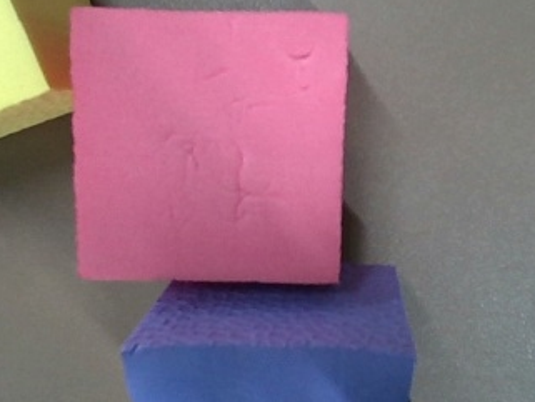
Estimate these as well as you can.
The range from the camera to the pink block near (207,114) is 13.9 cm.
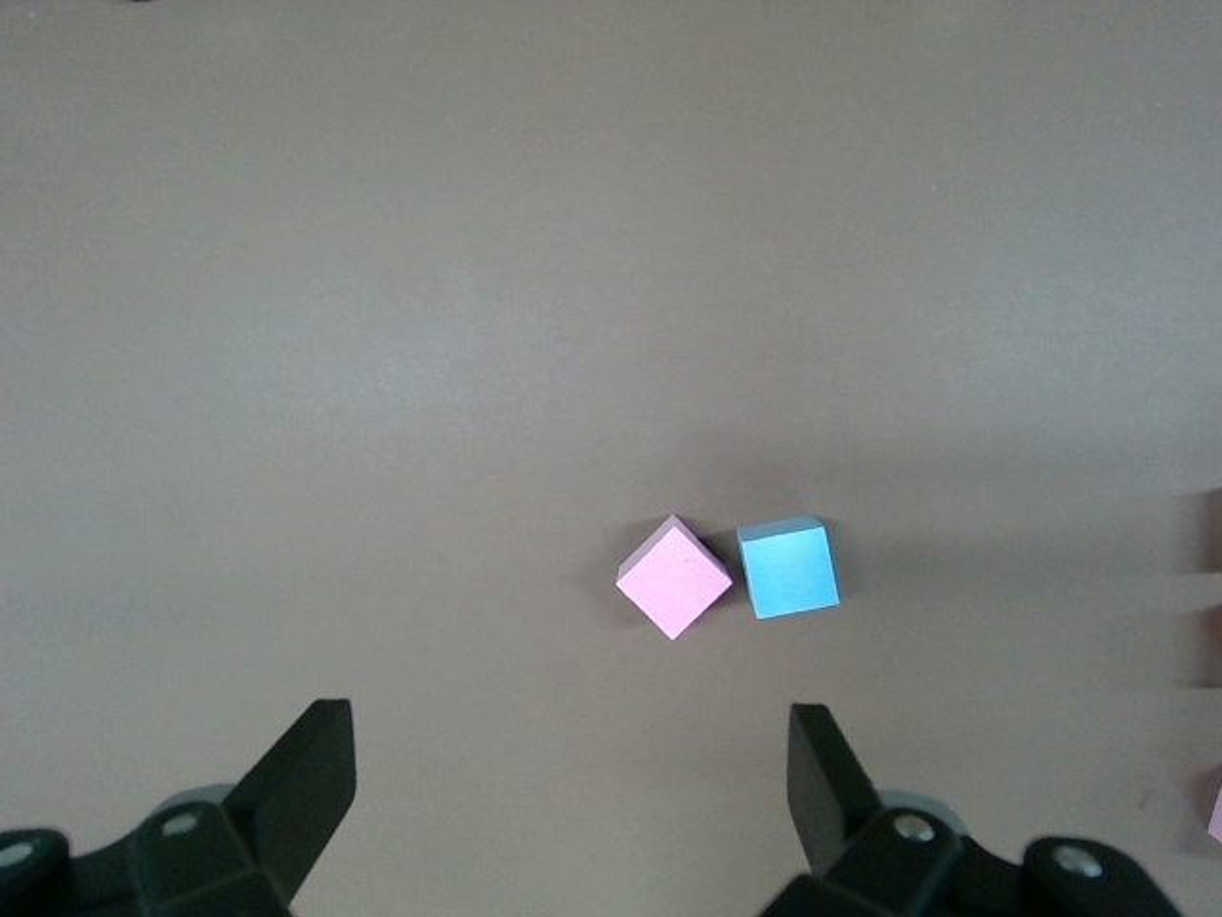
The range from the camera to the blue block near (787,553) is 54.1 cm.
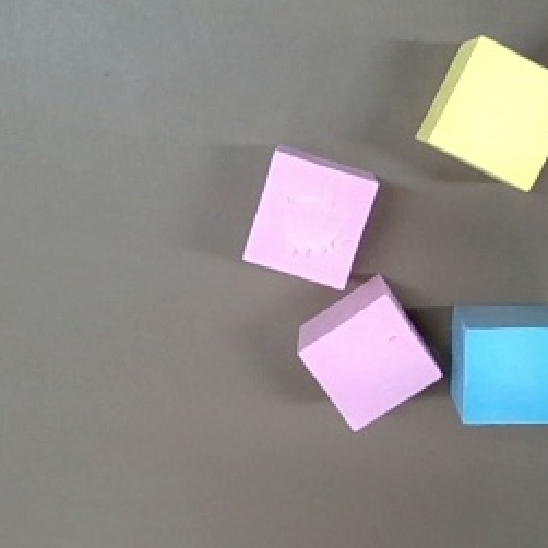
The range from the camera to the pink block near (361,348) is 49.1 cm.
